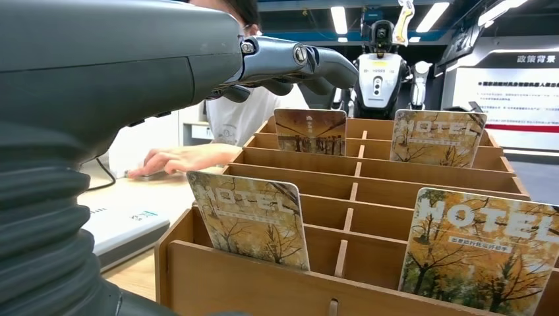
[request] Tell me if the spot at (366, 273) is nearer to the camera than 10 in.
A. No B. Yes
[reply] B
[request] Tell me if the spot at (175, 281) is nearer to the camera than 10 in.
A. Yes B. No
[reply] A
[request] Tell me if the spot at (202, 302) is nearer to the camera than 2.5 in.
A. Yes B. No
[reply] B
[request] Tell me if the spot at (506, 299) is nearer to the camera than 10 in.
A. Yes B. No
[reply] A
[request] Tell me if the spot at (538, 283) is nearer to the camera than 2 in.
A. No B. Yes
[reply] A
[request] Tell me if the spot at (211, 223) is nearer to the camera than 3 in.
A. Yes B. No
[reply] B
